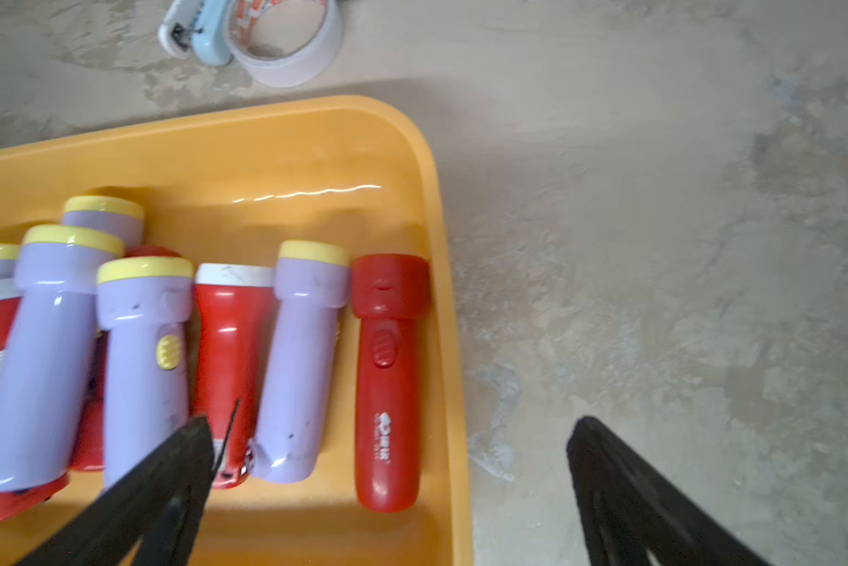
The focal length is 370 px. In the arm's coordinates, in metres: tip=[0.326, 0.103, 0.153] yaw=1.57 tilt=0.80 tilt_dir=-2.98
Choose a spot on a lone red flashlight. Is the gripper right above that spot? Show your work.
Lone red flashlight: at (389, 380)
Spot straight below the gripper: (427, 403)
Gap right in the picture ≈ -0.019 m
Gap up in the picture ≈ 0.011 m
Picture right, in the arm's axes = (cos(yaw), sin(yaw)) = (cos(1.57), sin(1.57)) = (0.001, 1.000)
Picture up, in the arm's axes = (-sin(yaw), cos(yaw)) = (-1.000, 0.001)
Move = gap right * picture right + gap up * picture up = -0.019 * (0.001, 1.000) + 0.011 * (-1.000, 0.001) = (-0.011, -0.019) m
New position = tip + move = (0.326, 0.103) + (-0.011, -0.019) = (0.315, 0.084) m
Length of the move = sqrt((-0.011)^2 + (-0.019)^2) = 0.022 m
Lined up (within 0.02 m)? 0.022 >= 0.02, so no
